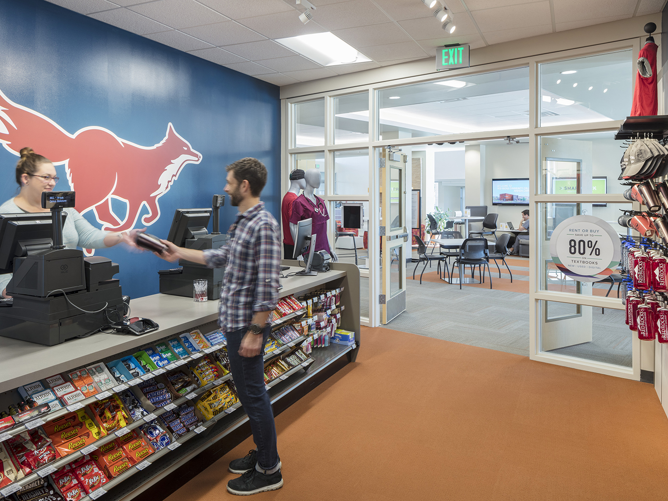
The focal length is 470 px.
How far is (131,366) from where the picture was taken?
2.21 metres

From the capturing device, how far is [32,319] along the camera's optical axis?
2.04 metres

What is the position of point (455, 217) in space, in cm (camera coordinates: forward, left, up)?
(1467, -376, 104)

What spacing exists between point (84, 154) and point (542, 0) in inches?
144

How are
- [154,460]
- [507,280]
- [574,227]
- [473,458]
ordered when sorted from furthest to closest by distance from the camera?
[507,280] → [574,227] → [473,458] → [154,460]

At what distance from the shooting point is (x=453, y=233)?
1047 cm

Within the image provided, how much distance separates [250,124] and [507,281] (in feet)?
19.1

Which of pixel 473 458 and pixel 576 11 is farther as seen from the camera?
pixel 576 11

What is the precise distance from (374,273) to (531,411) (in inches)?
101

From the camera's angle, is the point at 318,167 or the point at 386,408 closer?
the point at 386,408

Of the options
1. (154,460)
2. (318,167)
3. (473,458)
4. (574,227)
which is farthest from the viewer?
(318,167)

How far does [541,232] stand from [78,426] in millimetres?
3961

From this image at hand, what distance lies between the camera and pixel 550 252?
171 inches

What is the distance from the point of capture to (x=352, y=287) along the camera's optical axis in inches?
172

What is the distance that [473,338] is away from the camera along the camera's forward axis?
5.23 meters

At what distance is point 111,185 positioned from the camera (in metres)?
3.88

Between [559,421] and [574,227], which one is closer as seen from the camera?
[559,421]

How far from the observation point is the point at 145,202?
13.7 ft

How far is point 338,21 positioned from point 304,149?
2132 mm

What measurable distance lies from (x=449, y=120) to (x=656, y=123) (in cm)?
496

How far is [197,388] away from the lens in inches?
102

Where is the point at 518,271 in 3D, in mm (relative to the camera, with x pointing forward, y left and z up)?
(10242, -3996, -446)

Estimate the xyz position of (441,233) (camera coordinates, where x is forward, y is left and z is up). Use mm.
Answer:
(11131, -2533, 399)
